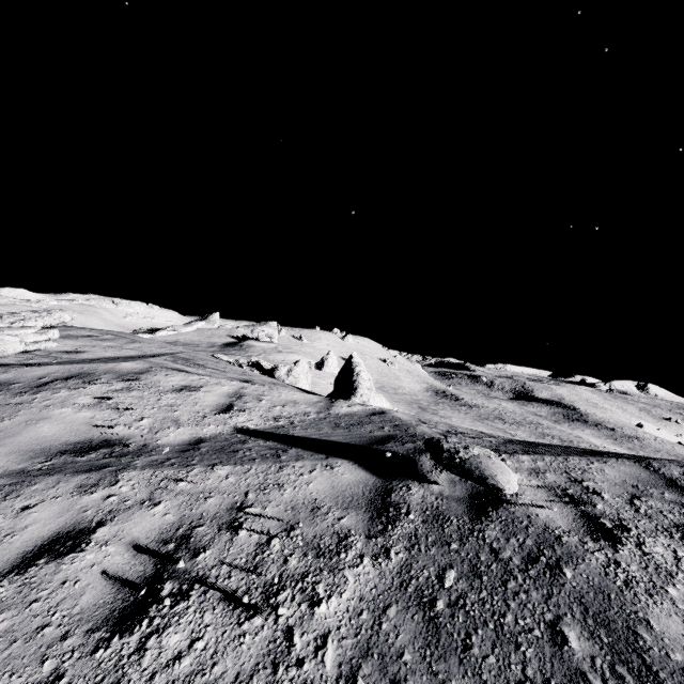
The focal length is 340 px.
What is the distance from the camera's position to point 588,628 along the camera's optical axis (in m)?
2.38

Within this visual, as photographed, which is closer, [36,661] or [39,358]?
[36,661]

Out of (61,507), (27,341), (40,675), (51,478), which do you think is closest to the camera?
(40,675)

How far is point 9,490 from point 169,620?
2562mm

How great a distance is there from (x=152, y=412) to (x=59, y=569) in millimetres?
3295

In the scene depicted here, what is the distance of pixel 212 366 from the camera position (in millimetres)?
11539

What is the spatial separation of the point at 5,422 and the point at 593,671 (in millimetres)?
7025

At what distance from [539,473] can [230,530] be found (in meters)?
3.83

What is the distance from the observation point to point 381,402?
40.2 feet

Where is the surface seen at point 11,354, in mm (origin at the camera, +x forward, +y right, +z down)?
(8125, -7858, 292)

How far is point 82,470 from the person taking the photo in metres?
4.05

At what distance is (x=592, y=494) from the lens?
4090mm

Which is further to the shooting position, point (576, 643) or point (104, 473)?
point (104, 473)

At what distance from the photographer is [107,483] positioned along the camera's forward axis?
3791 millimetres

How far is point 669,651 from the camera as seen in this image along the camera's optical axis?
7.25 feet

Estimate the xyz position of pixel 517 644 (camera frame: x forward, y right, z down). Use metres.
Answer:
(2.32, 1.19, 2.06)

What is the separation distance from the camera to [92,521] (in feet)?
10.8

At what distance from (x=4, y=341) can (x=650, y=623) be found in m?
11.7

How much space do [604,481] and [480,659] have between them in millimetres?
3381

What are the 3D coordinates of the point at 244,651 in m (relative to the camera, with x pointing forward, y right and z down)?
(2.32, -0.66, 2.10)

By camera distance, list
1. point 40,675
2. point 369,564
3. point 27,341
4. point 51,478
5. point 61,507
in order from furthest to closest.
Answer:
point 27,341 > point 51,478 > point 61,507 > point 369,564 > point 40,675

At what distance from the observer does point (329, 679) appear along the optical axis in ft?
7.23

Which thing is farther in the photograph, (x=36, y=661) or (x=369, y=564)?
(x=369, y=564)
